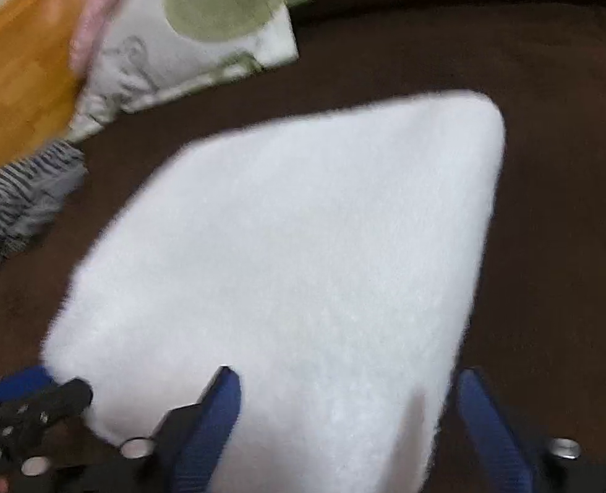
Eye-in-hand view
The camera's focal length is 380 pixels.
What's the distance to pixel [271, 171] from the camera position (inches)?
The camera is 10.2 inches from pixel [271, 171].

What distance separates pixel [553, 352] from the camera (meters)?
I'd estimate 0.173 meters.

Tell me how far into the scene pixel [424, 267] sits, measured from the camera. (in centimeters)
The depth is 17.3 centimeters.

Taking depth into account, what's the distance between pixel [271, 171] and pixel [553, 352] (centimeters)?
roughly 21.2 centimeters

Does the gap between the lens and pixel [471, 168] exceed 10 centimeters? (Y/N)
Y

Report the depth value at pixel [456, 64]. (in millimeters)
That's 385 millimeters.

